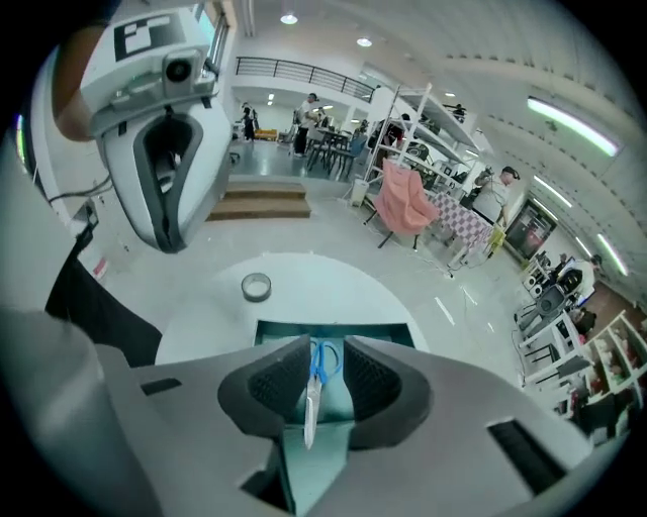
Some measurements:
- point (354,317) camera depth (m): 0.3
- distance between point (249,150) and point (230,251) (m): 3.2
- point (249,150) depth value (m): 3.0
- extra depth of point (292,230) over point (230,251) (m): 0.4
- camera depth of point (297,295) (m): 0.3
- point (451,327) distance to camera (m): 1.2
